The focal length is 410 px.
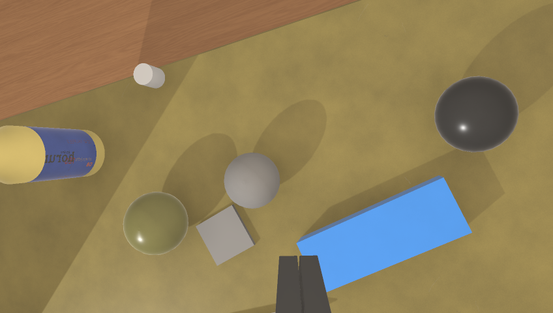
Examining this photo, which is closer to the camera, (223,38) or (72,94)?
(223,38)

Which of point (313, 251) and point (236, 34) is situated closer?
point (313, 251)

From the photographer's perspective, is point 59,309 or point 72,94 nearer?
point 59,309

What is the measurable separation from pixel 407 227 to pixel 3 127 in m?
0.392

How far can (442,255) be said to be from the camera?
399 mm

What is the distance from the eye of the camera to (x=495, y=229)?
1.272 feet

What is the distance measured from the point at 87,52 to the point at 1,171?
1.095 m

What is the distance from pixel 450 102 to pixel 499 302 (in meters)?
0.202

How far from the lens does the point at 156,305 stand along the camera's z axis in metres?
0.474

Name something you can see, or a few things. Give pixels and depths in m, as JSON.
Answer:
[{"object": "block", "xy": [386, 233], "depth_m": 0.384}, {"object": "ball", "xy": [252, 180], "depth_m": 0.385}, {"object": "cap", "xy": [149, 75], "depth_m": 0.439}, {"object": "tile", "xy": [225, 235], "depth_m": 0.446}, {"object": "bottle", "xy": [47, 154], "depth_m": 0.400}]

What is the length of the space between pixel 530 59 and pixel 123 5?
1239 millimetres

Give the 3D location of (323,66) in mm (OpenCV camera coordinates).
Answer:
(48, -94, 422)

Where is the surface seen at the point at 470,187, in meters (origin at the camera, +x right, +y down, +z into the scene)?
(0.187, 0.030, 0.392)

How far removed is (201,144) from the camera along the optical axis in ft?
1.495

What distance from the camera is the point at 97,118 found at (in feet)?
1.595

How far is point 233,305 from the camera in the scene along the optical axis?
0.451 m

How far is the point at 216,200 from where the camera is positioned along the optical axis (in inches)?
17.84

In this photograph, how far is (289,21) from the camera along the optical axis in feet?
3.861
